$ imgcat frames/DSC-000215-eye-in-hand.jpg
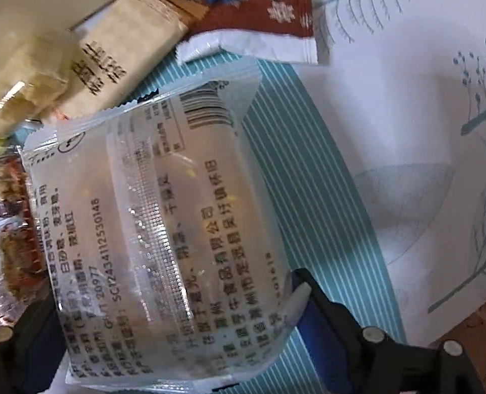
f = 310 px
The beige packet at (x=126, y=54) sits 6.4 inches from the camera.
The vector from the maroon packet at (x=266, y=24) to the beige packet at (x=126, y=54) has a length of 3.4 inches.
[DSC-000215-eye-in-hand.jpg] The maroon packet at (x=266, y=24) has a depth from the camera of 6.1 inches.
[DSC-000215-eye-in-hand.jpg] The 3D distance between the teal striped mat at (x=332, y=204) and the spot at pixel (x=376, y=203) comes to 1.1 inches.
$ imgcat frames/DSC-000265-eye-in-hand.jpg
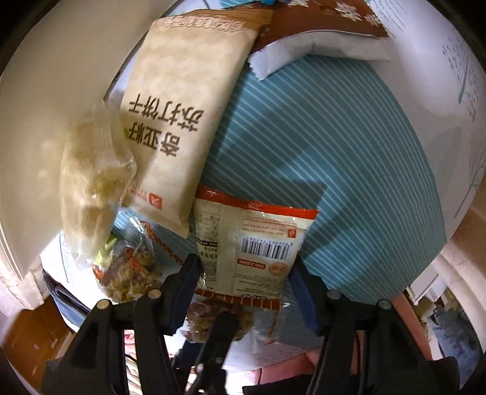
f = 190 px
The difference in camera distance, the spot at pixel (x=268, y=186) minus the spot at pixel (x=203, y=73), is 1.3 inches.
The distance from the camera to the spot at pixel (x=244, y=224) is 3.8 inches.
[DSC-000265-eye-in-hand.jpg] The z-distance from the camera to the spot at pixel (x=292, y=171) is 3.9 inches.
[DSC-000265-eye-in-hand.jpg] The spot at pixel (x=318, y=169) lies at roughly 3.8 inches from the camera.
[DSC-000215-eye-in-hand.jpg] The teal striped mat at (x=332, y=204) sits 6.9 inches from the camera.
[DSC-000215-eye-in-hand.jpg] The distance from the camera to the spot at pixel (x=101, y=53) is 6.4 inches.
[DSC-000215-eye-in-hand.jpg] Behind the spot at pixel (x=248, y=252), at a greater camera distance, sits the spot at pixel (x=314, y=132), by 3.3 inches.
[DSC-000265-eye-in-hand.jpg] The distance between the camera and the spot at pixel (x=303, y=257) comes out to 4.8 inches.
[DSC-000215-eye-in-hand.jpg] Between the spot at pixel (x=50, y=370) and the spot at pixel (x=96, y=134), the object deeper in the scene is the spot at pixel (x=96, y=134).
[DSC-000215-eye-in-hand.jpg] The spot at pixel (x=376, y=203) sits 6.8 inches from the camera.
